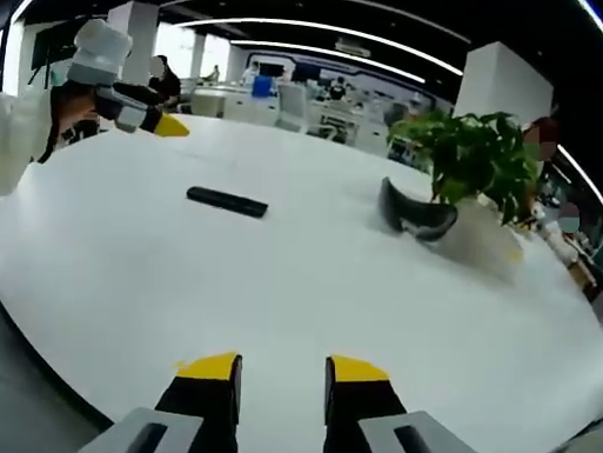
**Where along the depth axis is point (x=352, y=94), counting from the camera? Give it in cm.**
406.1 centimeters.

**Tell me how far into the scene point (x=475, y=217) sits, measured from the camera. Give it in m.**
0.415 meters.

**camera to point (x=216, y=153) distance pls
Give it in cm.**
64.2 centimeters.

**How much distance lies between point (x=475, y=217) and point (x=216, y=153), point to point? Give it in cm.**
65.7 centimeters.

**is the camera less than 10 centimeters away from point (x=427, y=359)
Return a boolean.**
False

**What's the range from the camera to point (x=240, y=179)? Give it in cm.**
52.0 centimeters.

